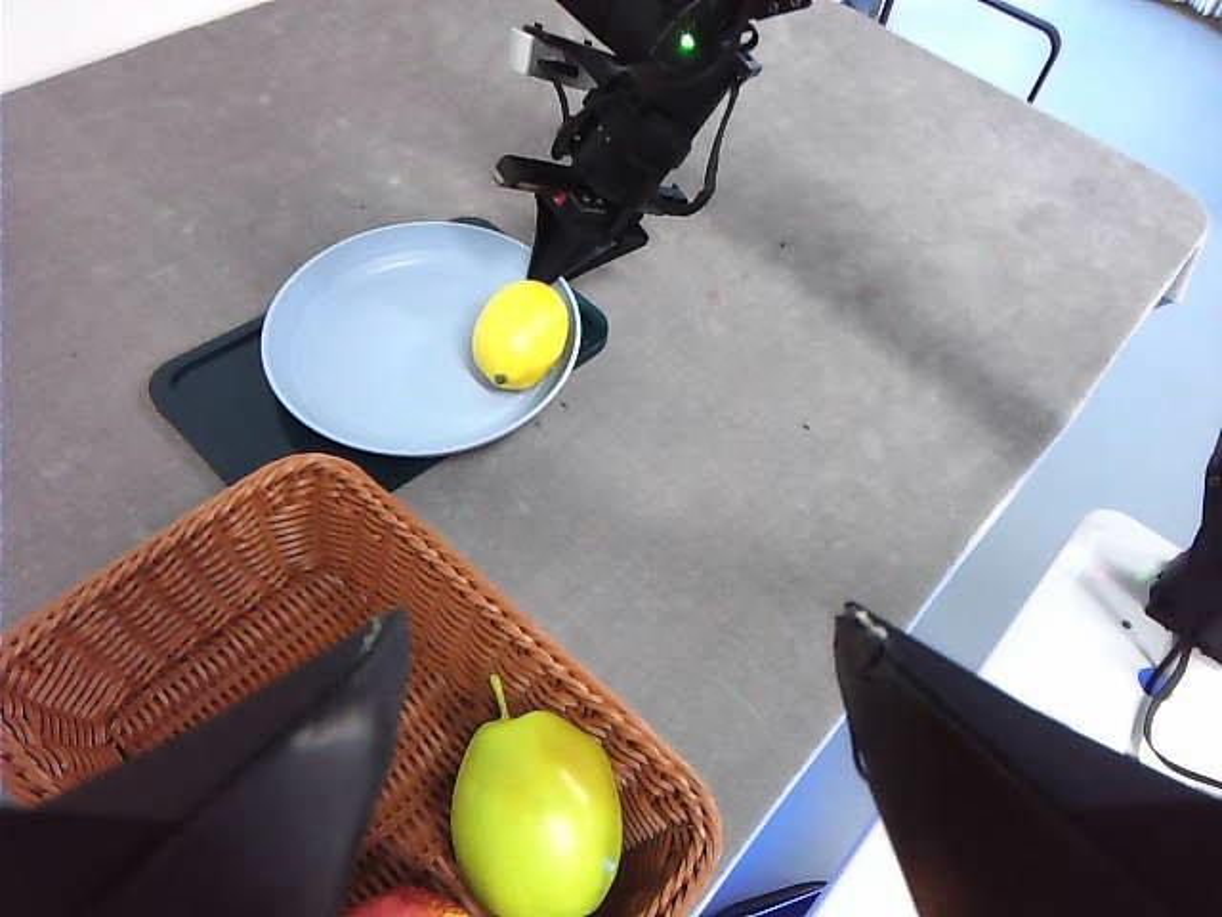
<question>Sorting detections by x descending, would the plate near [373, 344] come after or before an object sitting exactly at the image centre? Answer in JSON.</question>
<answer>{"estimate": "after"}</answer>
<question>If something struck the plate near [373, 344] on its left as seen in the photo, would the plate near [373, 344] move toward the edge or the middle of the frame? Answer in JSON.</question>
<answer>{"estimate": "the middle"}</answer>
